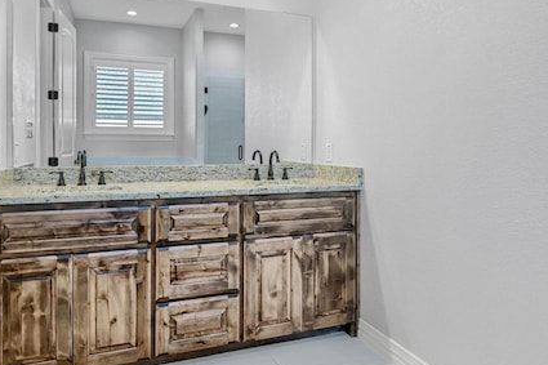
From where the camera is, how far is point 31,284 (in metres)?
1.72

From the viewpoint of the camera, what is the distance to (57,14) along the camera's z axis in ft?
7.06

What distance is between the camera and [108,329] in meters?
1.87

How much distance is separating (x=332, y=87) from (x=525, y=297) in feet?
5.14

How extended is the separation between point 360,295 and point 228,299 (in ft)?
2.63

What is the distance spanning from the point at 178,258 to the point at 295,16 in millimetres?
1765

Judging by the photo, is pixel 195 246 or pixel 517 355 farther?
pixel 195 246

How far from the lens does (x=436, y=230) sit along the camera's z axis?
1.91 meters

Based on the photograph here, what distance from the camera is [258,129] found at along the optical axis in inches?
107

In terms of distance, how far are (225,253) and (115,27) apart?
145cm

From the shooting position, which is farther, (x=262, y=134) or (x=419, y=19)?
(x=262, y=134)

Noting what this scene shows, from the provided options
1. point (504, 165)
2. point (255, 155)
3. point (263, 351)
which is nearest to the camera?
point (504, 165)

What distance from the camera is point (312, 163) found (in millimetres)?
2797

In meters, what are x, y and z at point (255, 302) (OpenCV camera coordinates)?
(-0.10, 0.62, 2.17)

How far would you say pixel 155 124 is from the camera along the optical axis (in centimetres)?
245

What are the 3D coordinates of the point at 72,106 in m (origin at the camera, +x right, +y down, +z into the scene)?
(-1.15, -0.44, 2.25)

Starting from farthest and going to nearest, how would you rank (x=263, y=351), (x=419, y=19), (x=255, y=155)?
(x=255, y=155) > (x=263, y=351) > (x=419, y=19)

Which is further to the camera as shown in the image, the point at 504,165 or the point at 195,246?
the point at 195,246

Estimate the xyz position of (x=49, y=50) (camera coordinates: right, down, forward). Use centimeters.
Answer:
(-125, -73, 216)

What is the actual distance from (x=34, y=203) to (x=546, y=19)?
206 cm

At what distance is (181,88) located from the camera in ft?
8.14

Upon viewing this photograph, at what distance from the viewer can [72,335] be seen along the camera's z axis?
1809 mm

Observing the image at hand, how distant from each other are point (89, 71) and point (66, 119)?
0.31m
